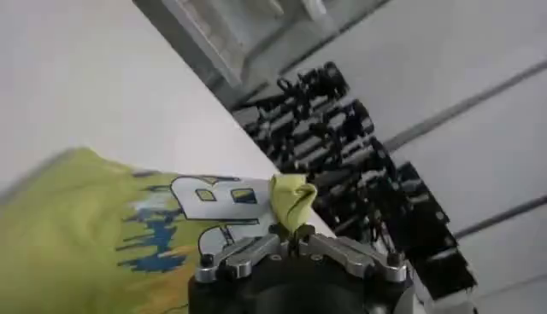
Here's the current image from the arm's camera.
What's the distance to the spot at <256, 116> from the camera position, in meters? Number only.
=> 1.45
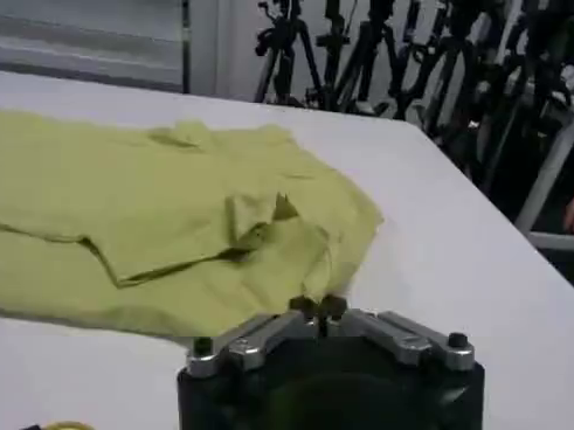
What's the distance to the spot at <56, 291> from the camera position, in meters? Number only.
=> 0.24
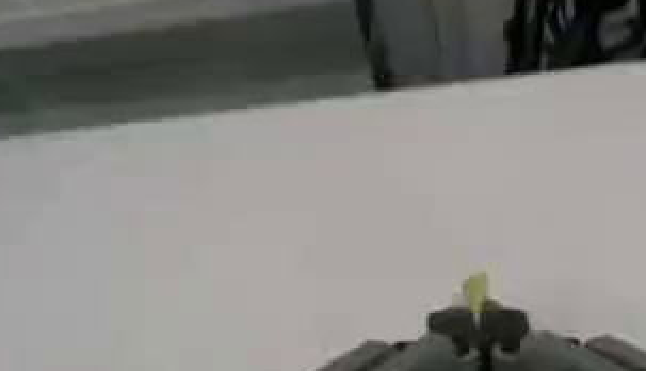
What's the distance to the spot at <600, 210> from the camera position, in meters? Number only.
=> 0.26
